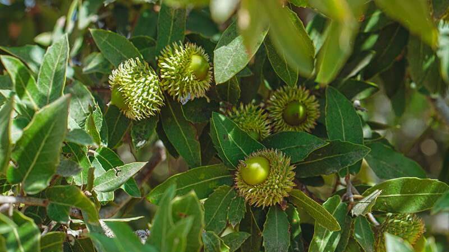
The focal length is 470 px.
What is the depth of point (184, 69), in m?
0.229
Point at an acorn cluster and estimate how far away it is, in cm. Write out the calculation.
Position in the image: (149, 85)
Opposite edges: (111, 98), (207, 63)
Size in the image = sqrt((207 - 111)**2 + (98 - 63)**2) = 102 px
Actual size ~ 5.1 cm
Distance from the camera = focal length * actual size / size in the image = 470 * 5.1 / 102 = 23.5 cm
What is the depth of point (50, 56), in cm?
21.2
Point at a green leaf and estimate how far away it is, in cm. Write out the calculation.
Position in the image: (40, 147)
Opposite edges: (24, 190), (65, 95)
Size in the image = sqrt((65 - 24)**2 + (190 - 95)**2) = 103 px
Actual size ~ 4.1 cm
Distance from the camera = focal length * actual size / size in the image = 470 * 4.1 / 103 = 18.7 cm
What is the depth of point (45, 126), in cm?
18.4
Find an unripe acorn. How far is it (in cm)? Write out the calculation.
Position in the image: (265, 177)
Opposite edges: (239, 193), (289, 162)
Size in the image = sqrt((289 - 239)**2 + (193 - 162)**2) = 59 px
Actual size ~ 2.8 cm
Distance from the camera = focal length * actual size / size in the image = 470 * 2.8 / 59 = 22.3 cm
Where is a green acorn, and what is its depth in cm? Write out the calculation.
Position in the image: (136, 89)
Opposite edges: (124, 61), (147, 116)
Size in the image = sqrt((147 - 124)**2 + (116 - 61)**2) = 60 px
Actual size ~ 2.9 cm
Distance from the camera = focal length * actual size / size in the image = 470 * 2.9 / 60 = 22.7 cm
